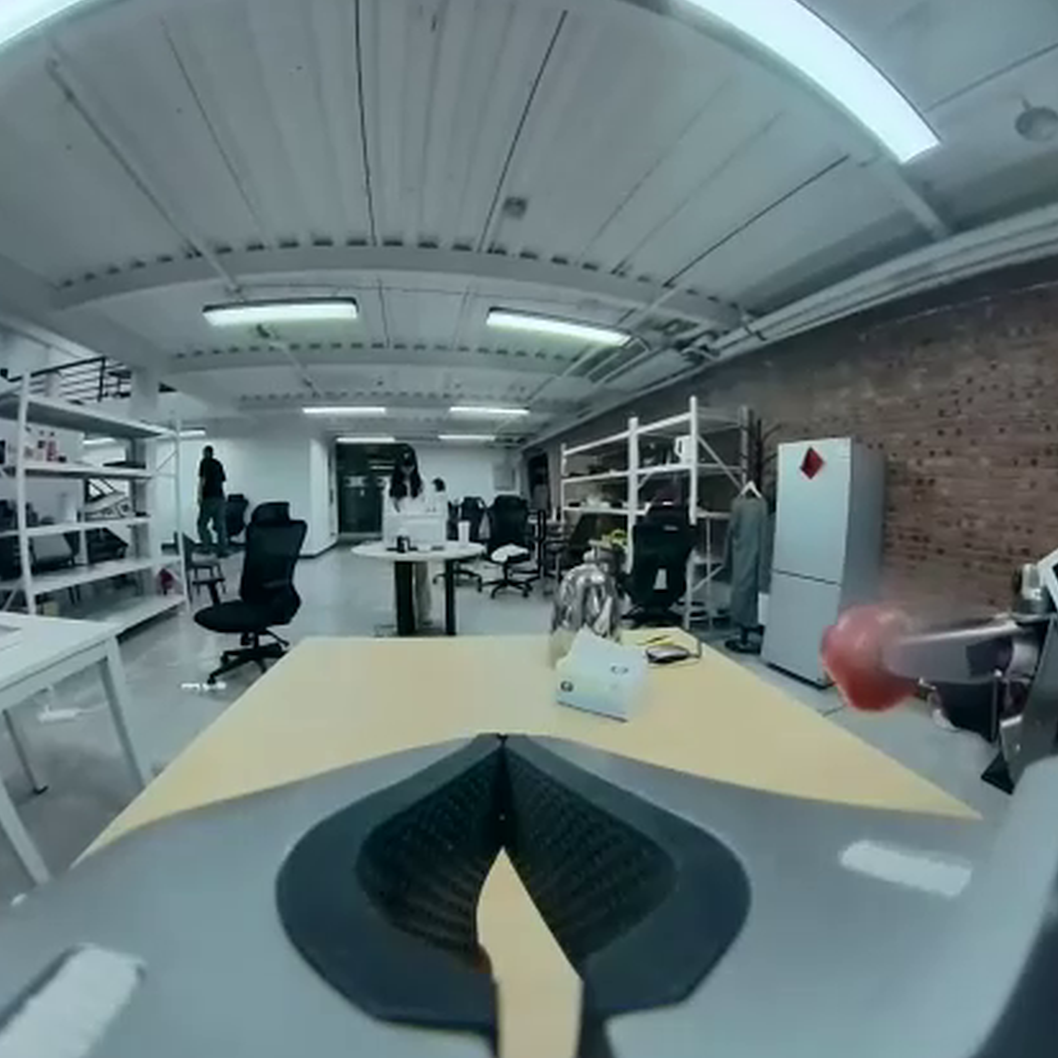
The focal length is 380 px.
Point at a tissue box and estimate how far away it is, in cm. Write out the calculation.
Location: (600, 675)
Opposite edges: (560, 662), (640, 689)
Size in pixels = sqrt((640 - 560)**2 + (689 - 662)**2) = 84 px
Real size ~ 13.3 cm
Depth = focal length * real size / size in pixels = 380 * 13.3 / 84 = 60.2 cm
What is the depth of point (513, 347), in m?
3.926
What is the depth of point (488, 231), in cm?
201.7
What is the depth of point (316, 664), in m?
0.742
